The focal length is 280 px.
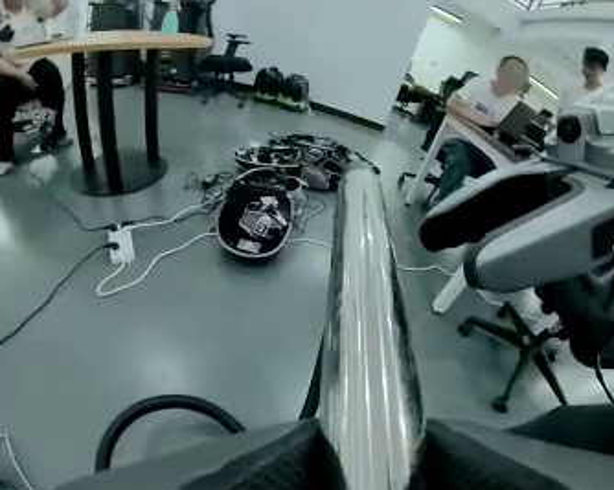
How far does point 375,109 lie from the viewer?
3.61 m

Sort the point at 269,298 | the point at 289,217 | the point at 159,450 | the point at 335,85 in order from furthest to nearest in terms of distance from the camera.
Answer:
1. the point at 335,85
2. the point at 289,217
3. the point at 269,298
4. the point at 159,450

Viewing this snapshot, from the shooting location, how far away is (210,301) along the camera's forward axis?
3.389ft

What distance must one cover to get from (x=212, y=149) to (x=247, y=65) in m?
1.53

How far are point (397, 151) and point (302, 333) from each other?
2.84m

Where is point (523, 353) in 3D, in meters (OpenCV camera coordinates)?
(0.931, 0.459, 0.919)

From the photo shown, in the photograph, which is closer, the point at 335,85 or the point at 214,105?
the point at 214,105

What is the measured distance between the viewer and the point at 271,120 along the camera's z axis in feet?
9.45

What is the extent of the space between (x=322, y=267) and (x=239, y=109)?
2416 millimetres

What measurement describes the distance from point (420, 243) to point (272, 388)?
1283 mm

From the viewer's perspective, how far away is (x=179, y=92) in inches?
120.81

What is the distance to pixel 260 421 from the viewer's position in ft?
2.39

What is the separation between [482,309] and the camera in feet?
4.27

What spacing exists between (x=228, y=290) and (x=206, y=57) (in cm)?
288.1

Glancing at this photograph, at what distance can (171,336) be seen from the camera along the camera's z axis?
89.1cm

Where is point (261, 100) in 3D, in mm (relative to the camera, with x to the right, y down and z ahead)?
(-592, -1786, 3375)

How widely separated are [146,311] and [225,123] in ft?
6.76

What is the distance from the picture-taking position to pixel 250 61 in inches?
129.83

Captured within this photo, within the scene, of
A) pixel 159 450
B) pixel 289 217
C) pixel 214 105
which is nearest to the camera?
pixel 159 450

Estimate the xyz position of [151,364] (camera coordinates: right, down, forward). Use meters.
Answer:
(-0.502, 0.355, 0.802)

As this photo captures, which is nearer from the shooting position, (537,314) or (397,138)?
(537,314)

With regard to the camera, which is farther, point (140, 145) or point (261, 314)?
point (140, 145)

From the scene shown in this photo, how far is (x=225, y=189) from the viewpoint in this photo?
5.257 ft
